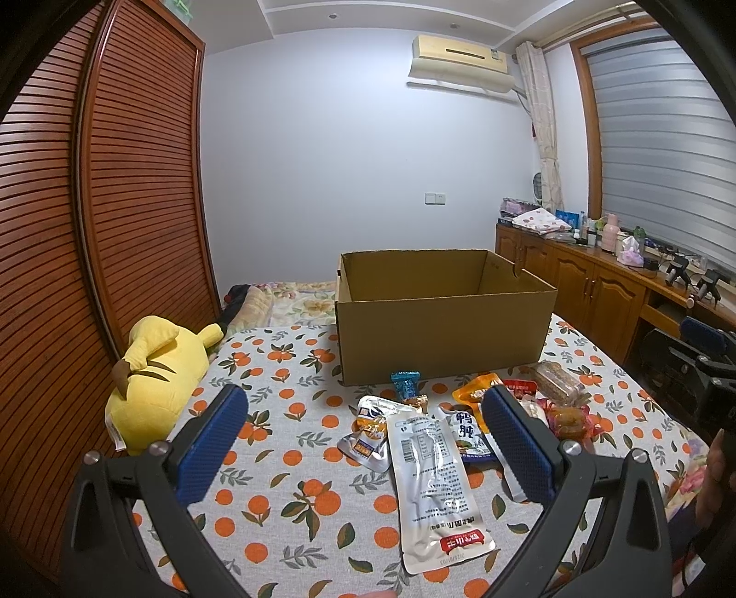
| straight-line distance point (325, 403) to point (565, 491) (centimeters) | 31.5 |
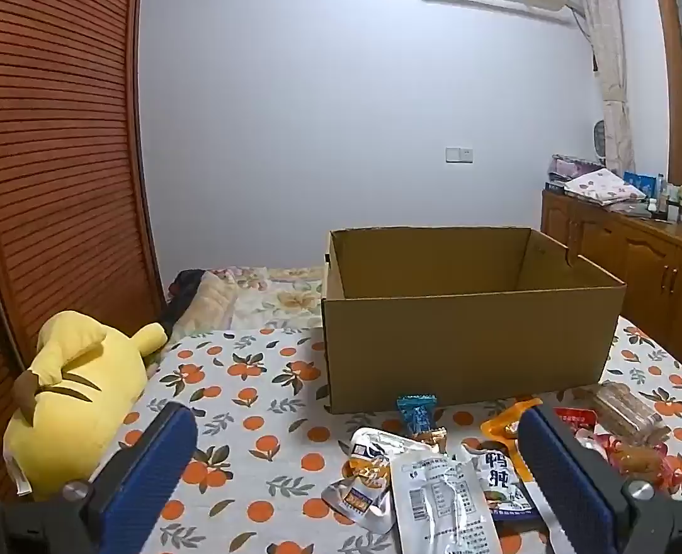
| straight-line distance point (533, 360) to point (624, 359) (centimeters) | 18.5 |
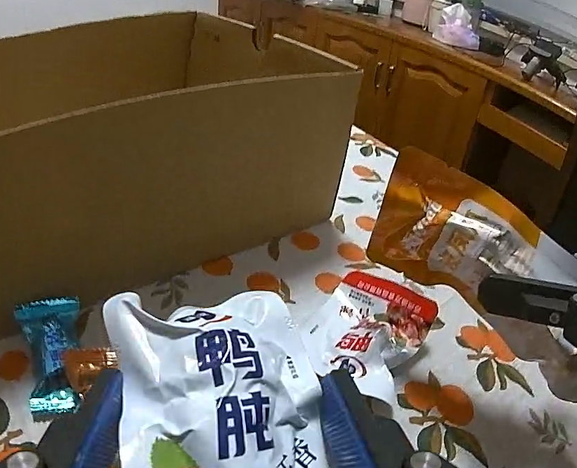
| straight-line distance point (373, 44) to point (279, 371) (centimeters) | 157.4 |
